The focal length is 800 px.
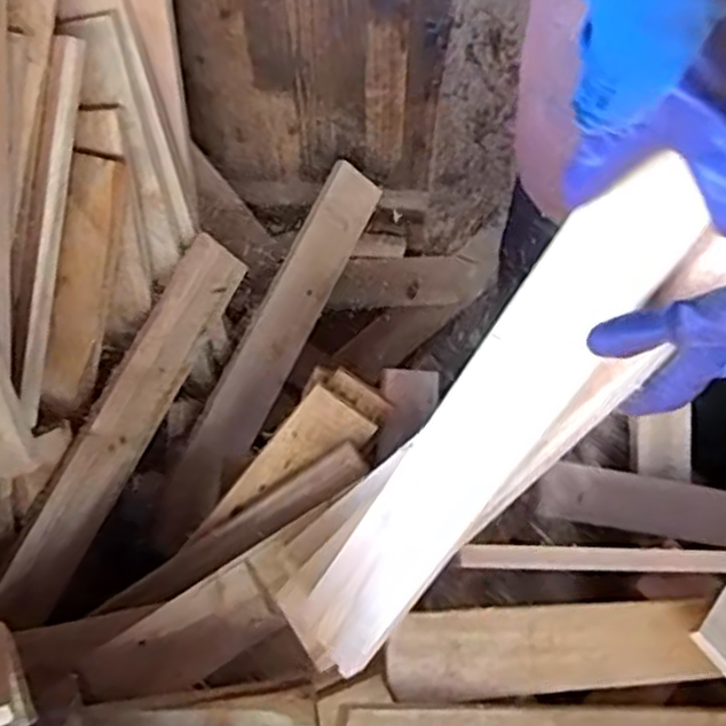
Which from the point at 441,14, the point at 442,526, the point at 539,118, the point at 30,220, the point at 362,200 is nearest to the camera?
the point at 442,526

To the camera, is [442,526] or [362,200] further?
[362,200]

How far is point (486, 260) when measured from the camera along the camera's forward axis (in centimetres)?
121.1

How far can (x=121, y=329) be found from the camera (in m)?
0.90

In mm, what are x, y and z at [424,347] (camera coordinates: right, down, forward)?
(91, -24, 1196)

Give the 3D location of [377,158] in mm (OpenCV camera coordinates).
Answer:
(19, -278, 1069)

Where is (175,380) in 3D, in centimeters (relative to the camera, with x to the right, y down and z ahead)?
(-21.5, 2.0, 91.1)

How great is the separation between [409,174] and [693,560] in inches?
24.23

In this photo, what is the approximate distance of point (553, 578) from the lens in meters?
0.80

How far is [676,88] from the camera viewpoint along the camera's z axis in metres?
0.39

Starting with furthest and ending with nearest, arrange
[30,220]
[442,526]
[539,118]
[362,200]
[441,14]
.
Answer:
[362,200], [441,14], [30,220], [539,118], [442,526]

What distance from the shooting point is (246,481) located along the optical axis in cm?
80.9

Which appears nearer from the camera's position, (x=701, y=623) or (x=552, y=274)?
(x=552, y=274)

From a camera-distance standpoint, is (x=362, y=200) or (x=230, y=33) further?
(x=362, y=200)

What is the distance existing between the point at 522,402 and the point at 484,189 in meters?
0.82

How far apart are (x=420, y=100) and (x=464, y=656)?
638 mm

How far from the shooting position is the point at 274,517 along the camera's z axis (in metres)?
0.78

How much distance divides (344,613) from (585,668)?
0.30m

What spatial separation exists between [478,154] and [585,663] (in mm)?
815

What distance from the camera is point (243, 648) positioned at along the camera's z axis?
0.75 m

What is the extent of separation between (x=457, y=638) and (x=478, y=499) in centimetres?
24.9

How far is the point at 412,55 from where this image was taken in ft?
3.03

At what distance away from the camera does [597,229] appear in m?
0.47
